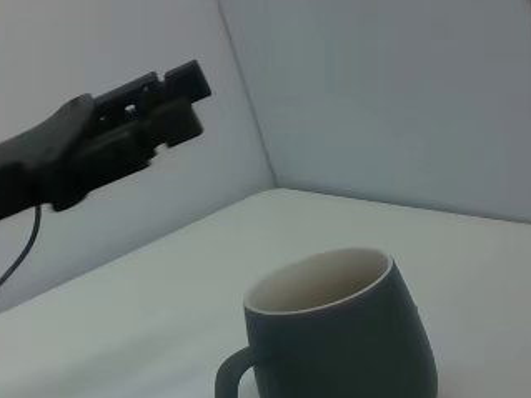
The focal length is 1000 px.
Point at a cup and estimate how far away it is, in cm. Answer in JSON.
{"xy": [338, 357], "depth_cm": 48.2}
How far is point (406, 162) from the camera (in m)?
0.820
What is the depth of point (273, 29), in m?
0.897
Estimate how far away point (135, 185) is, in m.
0.962
